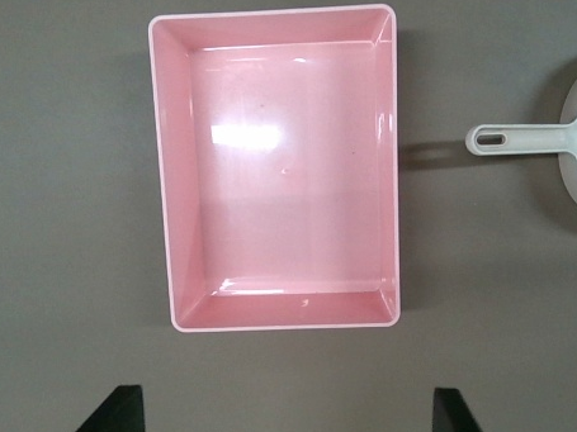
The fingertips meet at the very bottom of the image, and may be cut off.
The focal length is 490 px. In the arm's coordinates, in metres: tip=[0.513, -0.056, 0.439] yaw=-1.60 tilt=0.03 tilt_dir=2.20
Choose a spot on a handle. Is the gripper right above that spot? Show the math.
Handle: pixel (511, 143)
Spot straight below the gripper: (320, 243)
Offset right in the picture ~ 0.208 m
Offset up in the picture ~ 0.112 m
Picture right, in the arm's axes = (cos(yaw), sin(yaw)) = (cos(-1.60), sin(-1.60)) = (-0.029, -1.000)
Picture up, in the arm's axes = (-sin(yaw), cos(yaw)) = (1.000, -0.029)
Move = offset right * picture right + offset up * picture up = 0.208 * (-0.029, -1.000) + 0.112 * (1.000, -0.029) = (0.106, -0.211) m
Target = tip + move = (0.513, -0.056) + (0.106, -0.211) = (0.619, -0.267) m
Distance to move = sqrt(0.106**2 + (-0.211)**2) = 0.236 m
Lined up (within 0.02 m)? 0.236 >= 0.02, so no
